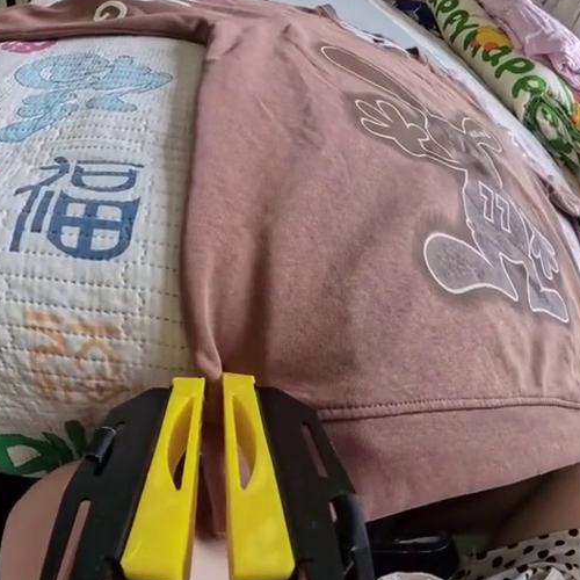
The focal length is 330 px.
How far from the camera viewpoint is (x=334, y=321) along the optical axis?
0.694 feet

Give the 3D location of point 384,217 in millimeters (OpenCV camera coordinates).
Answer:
(82, -64, 283)

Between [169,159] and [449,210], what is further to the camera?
[449,210]

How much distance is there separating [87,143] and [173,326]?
17.6cm

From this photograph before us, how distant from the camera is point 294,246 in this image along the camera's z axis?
0.23 metres

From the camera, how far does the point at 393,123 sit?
0.40 meters

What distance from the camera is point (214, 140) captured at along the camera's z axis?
0.25 m

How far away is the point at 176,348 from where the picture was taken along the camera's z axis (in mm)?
189

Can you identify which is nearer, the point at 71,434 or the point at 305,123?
the point at 71,434

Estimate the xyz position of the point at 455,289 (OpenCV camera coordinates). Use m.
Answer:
(0.148, -0.007, 0.283)

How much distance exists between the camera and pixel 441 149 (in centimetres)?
42.0

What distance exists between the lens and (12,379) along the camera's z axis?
0.507ft

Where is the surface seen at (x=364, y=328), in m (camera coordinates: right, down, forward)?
(0.050, 0.024, 0.218)

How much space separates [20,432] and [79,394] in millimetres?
85

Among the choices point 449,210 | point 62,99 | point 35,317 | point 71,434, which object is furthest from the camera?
point 449,210

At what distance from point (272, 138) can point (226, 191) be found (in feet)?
0.30

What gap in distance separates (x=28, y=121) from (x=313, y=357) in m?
0.32

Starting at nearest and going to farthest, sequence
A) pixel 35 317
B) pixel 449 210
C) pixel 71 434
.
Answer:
1. pixel 35 317
2. pixel 71 434
3. pixel 449 210

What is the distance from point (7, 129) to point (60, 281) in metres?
0.18

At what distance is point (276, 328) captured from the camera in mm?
194

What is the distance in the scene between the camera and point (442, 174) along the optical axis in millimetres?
376

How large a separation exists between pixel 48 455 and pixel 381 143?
461mm

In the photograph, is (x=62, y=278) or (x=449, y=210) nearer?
(x=62, y=278)
